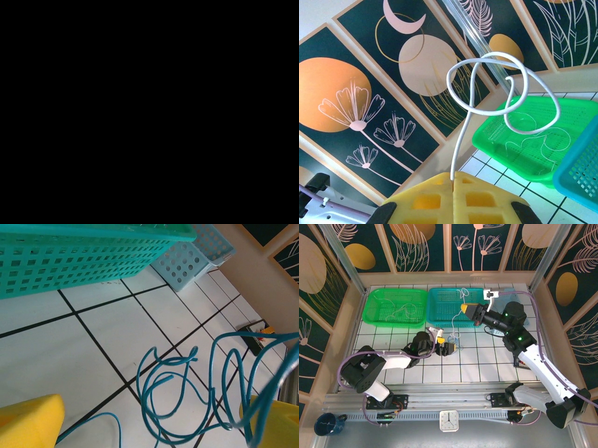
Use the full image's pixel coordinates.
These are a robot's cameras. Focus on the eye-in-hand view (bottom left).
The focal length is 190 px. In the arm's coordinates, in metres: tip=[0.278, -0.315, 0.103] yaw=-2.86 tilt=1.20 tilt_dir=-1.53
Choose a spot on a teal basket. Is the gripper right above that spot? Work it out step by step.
Teal basket: at (93, 256)
Spot straight below the gripper: (92, 435)
Gap right in the image ≈ -0.049 m
Gap up in the image ≈ 0.138 m
Image right, in the arm's axes = (cos(yaw), sin(yaw)) = (cos(-2.86), sin(-2.86)) = (-0.961, -0.278)
Image up, in the arm's axes = (-sin(yaw), cos(yaw)) = (0.278, -0.961)
Move = gap right * image right + gap up * image up = -0.049 * (-0.961, -0.278) + 0.138 * (0.278, -0.961) = (0.085, -0.119) m
New position = tip + move = (0.278, -0.315) + (0.085, -0.119) = (0.363, -0.434) m
Distance to move = sqrt(0.085^2 + (-0.119)^2) = 0.146 m
Lined up (within 0.02 m)? 0.146 >= 0.02, so no
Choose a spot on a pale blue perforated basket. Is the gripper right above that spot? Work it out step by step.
Pale blue perforated basket: at (187, 261)
Spot straight below the gripper: (92, 435)
Gap right in the image ≈ 0.088 m
Gap up in the image ≈ 0.259 m
Image right, in the arm's axes = (cos(yaw), sin(yaw)) = (cos(-2.86), sin(-2.86)) = (-0.961, -0.278)
Image up, in the arm's axes = (-sin(yaw), cos(yaw)) = (0.278, -0.961)
Move = gap right * image right + gap up * image up = 0.088 * (-0.961, -0.278) + 0.259 * (0.278, -0.961) = (-0.013, -0.273) m
New position = tip + move = (0.278, -0.315) + (-0.013, -0.273) = (0.265, -0.588) m
Distance to move = sqrt((-0.013)^2 + (-0.273)^2) = 0.273 m
Lined up (within 0.02 m)? 0.273 >= 0.02, so no
